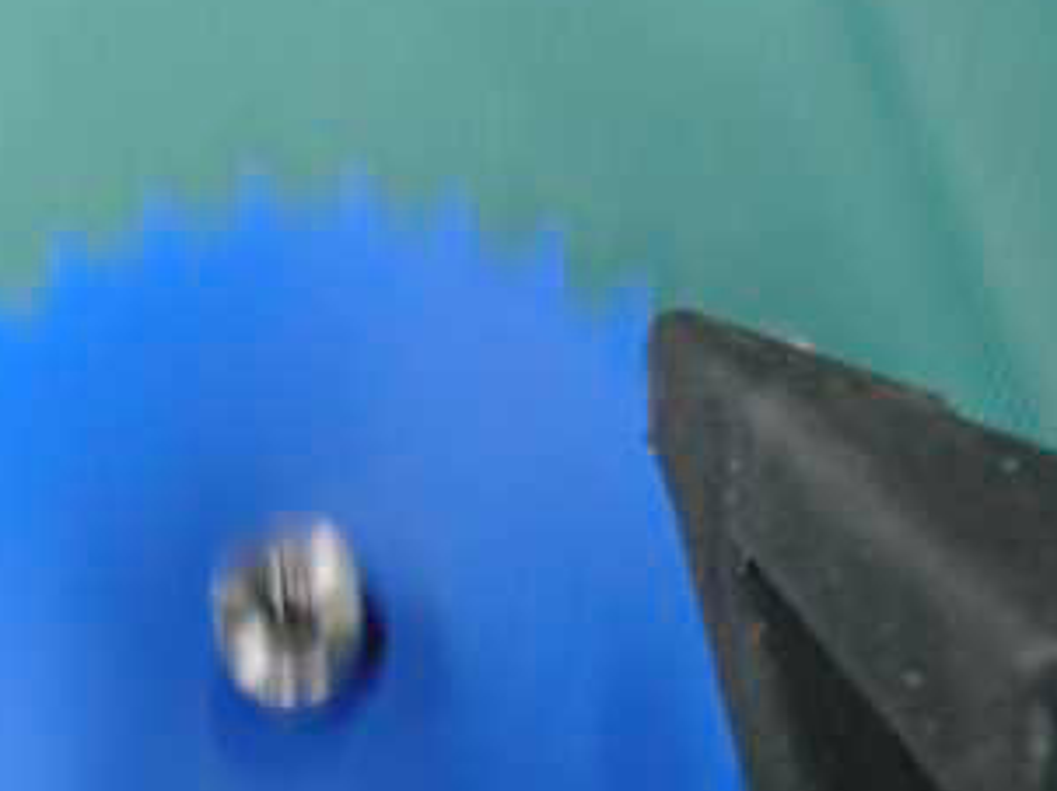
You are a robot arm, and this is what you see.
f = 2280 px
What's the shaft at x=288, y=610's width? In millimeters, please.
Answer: 11 millimeters
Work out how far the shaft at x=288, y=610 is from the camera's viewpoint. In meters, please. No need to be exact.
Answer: 0.16 meters
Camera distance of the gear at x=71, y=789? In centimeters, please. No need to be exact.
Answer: 16 centimeters
